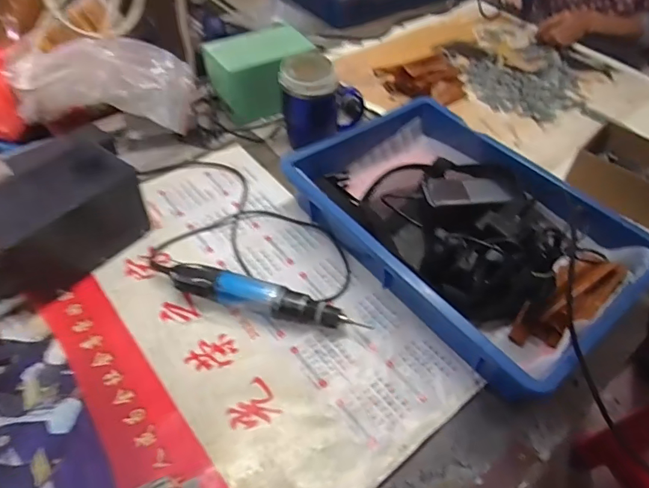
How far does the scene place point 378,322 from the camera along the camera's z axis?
21.46 inches

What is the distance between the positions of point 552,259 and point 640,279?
0.166 metres

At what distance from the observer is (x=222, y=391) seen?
494 mm

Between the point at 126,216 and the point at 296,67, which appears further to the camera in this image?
the point at 296,67

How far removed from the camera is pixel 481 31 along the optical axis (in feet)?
3.592

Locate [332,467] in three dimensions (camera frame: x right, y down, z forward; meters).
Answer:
(0.009, 0.215, 0.431)

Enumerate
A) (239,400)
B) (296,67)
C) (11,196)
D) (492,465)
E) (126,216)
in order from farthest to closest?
1. (296,67)
2. (126,216)
3. (11,196)
4. (239,400)
5. (492,465)

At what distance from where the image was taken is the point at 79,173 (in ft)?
1.914

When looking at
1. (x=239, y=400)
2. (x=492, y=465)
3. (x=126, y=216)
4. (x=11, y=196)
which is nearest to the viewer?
(x=492, y=465)

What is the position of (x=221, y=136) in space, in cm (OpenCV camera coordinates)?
(-16.5, -17.6, 78.3)

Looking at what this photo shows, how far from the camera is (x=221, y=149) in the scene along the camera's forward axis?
0.768 meters

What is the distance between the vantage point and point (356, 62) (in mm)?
967

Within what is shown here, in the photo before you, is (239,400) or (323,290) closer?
(239,400)

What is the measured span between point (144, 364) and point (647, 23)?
1.375m

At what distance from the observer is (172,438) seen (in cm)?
46.4

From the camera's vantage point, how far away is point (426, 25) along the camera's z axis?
105.3 centimetres

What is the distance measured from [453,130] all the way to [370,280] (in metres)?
0.298

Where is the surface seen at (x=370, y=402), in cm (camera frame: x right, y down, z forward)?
(5.0, 16.8, 47.6)

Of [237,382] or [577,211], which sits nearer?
[237,382]

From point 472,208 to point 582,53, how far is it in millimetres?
713

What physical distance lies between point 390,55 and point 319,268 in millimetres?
591

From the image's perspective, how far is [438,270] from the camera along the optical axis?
0.519 meters

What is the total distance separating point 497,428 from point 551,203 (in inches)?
12.36
